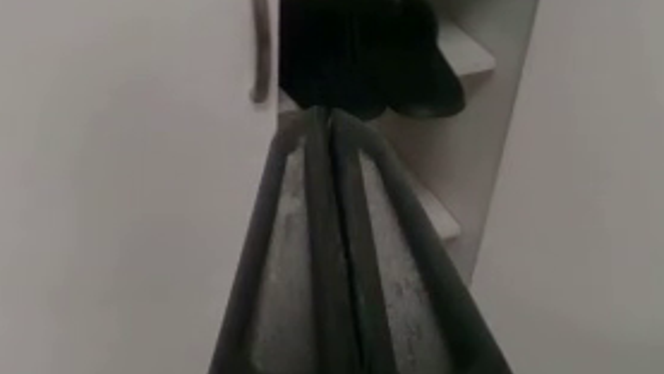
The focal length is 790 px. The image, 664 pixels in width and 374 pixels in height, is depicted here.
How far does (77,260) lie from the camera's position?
54.2 cm

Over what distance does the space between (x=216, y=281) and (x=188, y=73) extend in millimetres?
191

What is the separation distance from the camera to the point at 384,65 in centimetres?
66.0

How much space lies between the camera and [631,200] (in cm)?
63.8

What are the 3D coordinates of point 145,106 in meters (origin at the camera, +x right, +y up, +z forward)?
(-0.120, 0.051, 0.493)

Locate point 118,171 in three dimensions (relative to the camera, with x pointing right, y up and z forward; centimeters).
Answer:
(-14.2, 1.0, 51.3)

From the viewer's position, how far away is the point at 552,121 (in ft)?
2.148

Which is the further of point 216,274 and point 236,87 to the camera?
point 216,274

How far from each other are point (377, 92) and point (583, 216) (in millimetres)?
204

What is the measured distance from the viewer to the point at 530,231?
2.369 feet

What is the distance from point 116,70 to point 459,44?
361 mm

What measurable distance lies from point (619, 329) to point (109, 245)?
17.46 inches

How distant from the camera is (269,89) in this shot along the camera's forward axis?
0.522 m

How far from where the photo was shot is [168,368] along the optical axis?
65.5cm

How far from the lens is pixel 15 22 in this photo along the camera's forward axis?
0.424 m

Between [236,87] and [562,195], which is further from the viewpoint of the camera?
[562,195]

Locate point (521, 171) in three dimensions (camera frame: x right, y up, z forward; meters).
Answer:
(0.162, 0.014, 0.697)

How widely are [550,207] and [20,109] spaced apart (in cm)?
44.6

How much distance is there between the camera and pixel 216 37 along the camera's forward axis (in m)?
0.487

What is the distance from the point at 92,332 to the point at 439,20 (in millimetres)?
430
